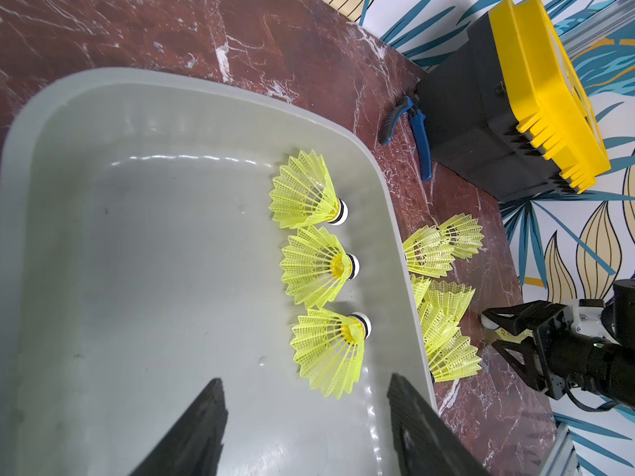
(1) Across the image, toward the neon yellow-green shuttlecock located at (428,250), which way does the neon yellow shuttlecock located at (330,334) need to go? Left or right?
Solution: Right
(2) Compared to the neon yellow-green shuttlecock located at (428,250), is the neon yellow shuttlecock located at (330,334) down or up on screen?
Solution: Down
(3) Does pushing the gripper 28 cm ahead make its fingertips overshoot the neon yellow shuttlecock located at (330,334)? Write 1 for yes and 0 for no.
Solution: 1
